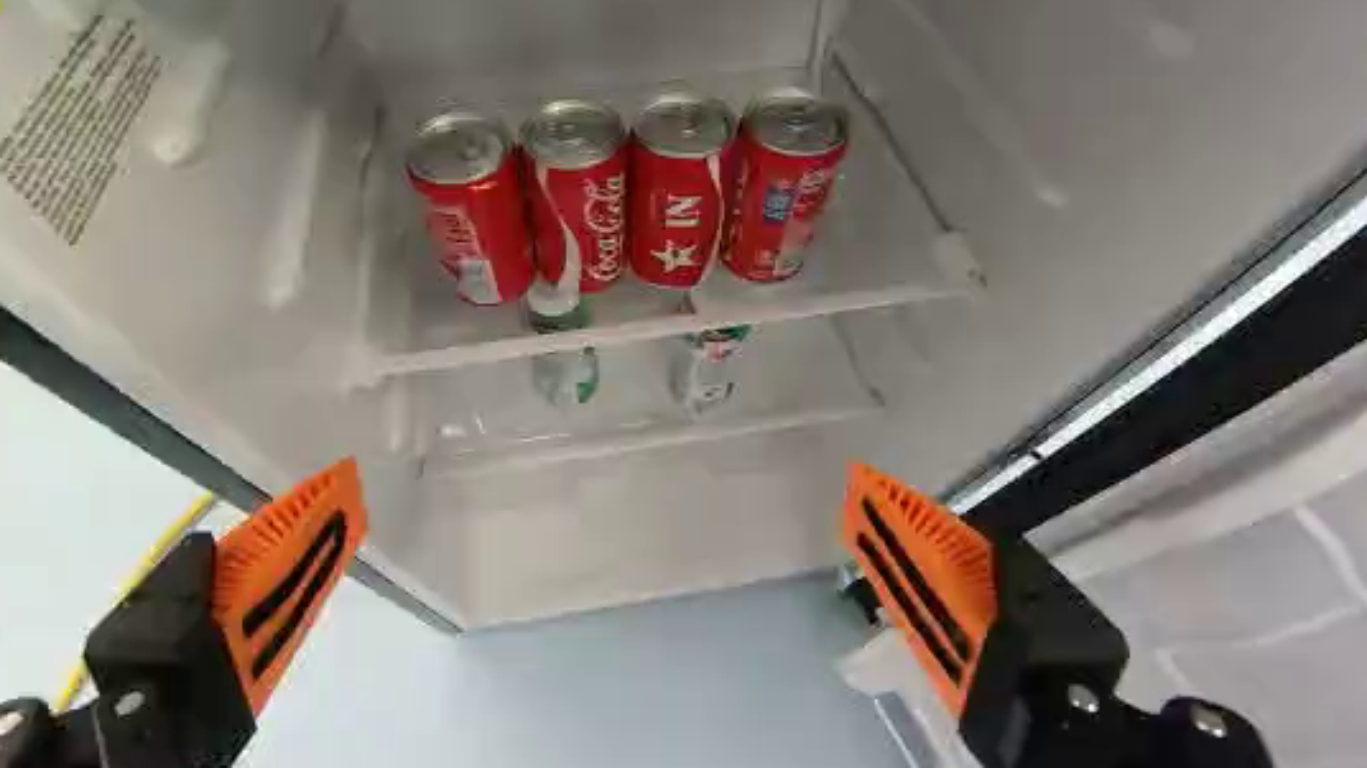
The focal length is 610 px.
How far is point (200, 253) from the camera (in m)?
0.232
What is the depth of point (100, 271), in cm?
18.1
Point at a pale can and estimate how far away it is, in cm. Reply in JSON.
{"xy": [575, 167], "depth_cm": 30.0}
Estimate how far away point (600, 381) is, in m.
0.523
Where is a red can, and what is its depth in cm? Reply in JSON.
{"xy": [462, 154], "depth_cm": 30.5}
